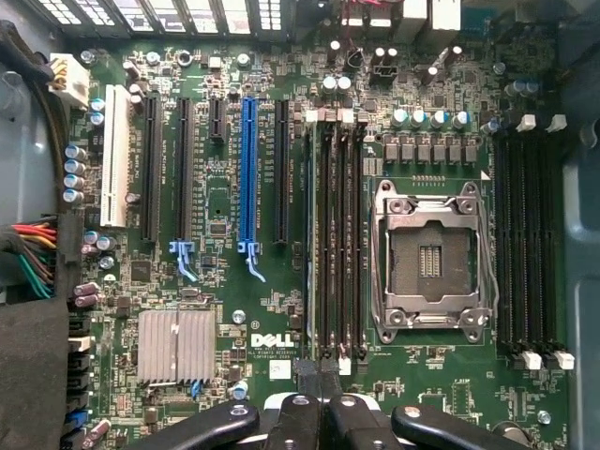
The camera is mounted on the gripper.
Estimate the distance that separates the pale thin strip at (x=310, y=244) and the black memory slot bank at (x=338, y=240). Answer in inches.
0.7
Estimate the distance that separates the empty silver CPU socket at (x=433, y=259) and the spot at pixel (x=469, y=320). Answer in inches.
1.7
Estimate the distance that separates the spot at pixel (x=363, y=177) and the spot at pixel (x=21, y=363). Answer in inches.
8.1
Estimate the distance that separates the spot at pixel (x=585, y=312) and the green motherboard at (x=234, y=281). Answer in inches.
8.6
Estimate the distance that separates the spot at pixel (x=434, y=124) and the spot at pixel (x=447, y=320). Answer in inches.
5.0
